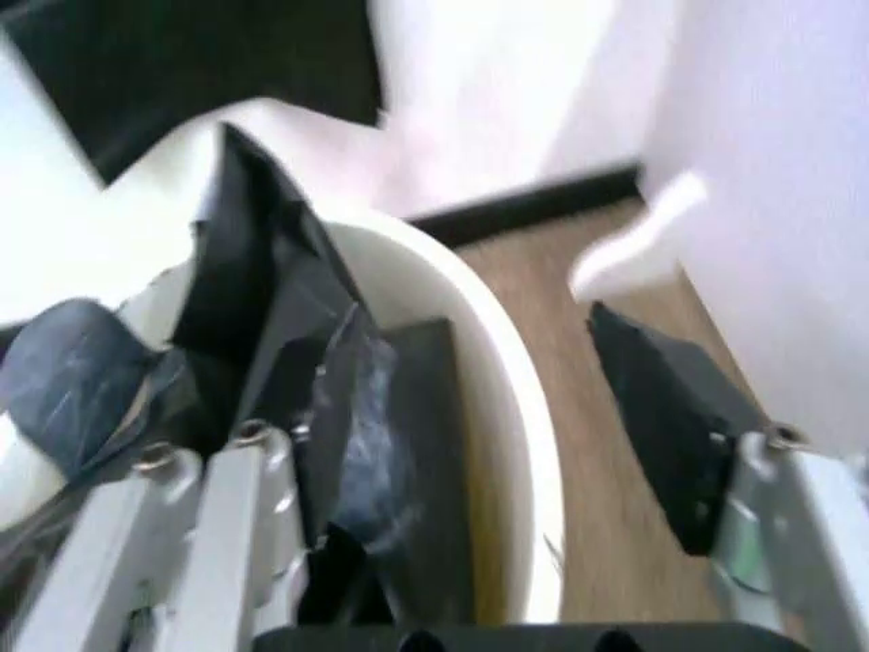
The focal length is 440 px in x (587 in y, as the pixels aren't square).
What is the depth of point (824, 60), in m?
0.359
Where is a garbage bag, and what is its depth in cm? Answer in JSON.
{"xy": [128, 68], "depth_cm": 37.6}
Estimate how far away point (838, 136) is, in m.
0.355
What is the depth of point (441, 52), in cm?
47.0
